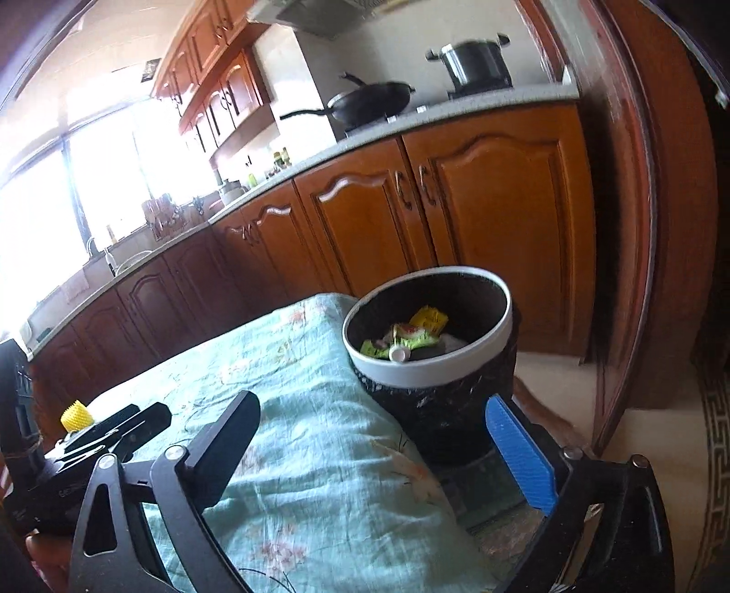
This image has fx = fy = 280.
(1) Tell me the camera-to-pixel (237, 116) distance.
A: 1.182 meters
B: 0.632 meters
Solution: A
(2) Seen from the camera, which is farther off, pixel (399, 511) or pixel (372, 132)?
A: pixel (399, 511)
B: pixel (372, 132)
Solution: B
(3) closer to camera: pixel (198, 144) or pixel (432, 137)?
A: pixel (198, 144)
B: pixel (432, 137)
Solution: B
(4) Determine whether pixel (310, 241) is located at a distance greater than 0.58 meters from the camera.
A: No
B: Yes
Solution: B
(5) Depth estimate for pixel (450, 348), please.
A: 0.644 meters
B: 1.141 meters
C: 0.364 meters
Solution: C
